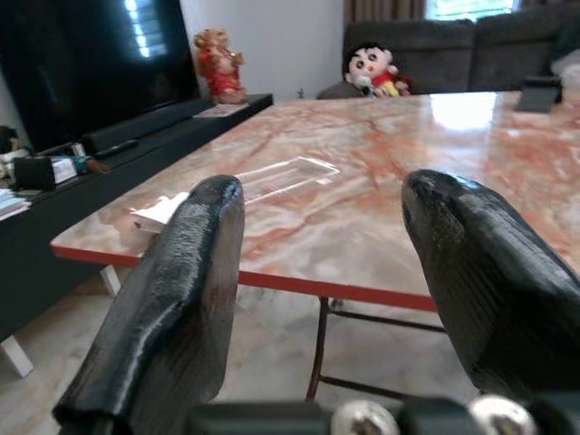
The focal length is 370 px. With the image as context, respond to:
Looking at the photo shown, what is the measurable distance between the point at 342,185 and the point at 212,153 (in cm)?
34.5

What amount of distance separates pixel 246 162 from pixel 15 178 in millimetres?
920

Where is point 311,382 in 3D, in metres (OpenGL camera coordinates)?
(0.059, -0.431, -0.929)

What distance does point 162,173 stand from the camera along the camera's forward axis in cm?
70.3

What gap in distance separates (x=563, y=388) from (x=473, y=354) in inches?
0.58

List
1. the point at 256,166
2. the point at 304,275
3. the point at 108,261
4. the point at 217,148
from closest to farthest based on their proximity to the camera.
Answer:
the point at 304,275 < the point at 108,261 < the point at 256,166 < the point at 217,148

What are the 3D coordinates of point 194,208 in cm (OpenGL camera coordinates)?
(-1.9, 0.1, -7.4)

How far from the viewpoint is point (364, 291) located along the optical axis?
1.129 ft

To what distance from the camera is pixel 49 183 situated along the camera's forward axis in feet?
3.777

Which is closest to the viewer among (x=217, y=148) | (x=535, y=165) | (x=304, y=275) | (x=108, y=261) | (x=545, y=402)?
(x=545, y=402)

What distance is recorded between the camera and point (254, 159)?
71.2cm

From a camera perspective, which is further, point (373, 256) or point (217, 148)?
point (217, 148)

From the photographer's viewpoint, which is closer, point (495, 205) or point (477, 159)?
point (495, 205)

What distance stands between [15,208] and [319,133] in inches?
33.65

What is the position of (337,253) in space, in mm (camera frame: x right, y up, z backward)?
(53, -44, -398)

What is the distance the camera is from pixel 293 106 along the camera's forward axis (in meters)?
1.133

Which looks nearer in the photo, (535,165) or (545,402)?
(545,402)

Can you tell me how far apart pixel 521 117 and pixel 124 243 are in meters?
0.805

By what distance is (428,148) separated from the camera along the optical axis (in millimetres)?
664

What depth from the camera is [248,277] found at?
0.386 meters

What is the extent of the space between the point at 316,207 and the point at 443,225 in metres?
0.428

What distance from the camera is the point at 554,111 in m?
0.795

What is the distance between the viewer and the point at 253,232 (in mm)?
457
